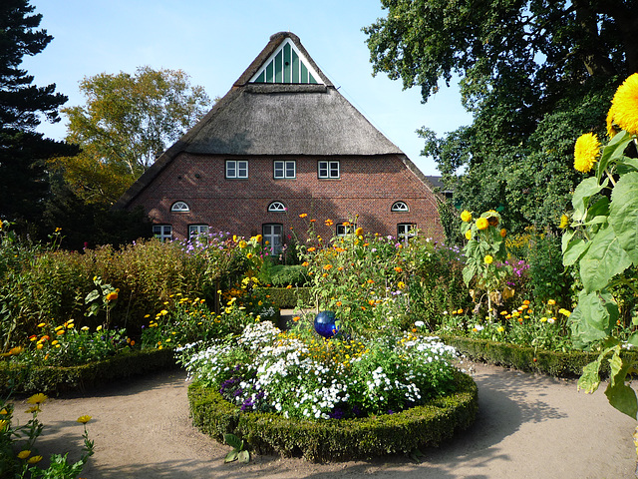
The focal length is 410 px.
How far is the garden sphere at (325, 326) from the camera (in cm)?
468.8
